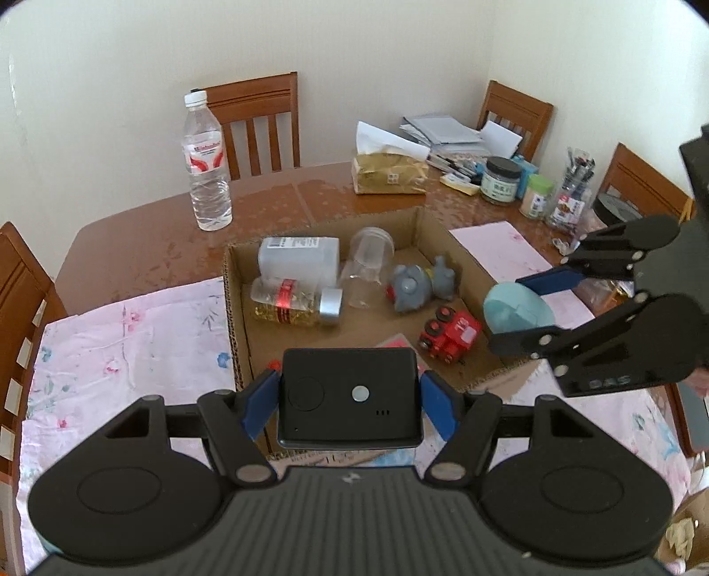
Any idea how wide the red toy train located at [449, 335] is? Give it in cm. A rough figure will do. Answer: 5 centimeters
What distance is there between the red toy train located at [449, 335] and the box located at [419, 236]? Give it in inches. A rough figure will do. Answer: 7 inches
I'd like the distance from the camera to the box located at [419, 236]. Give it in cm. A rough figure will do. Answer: 42 centimeters
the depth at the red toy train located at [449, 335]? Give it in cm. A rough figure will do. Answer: 30 centimeters
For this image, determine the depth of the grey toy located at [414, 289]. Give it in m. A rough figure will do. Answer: 0.33 meters
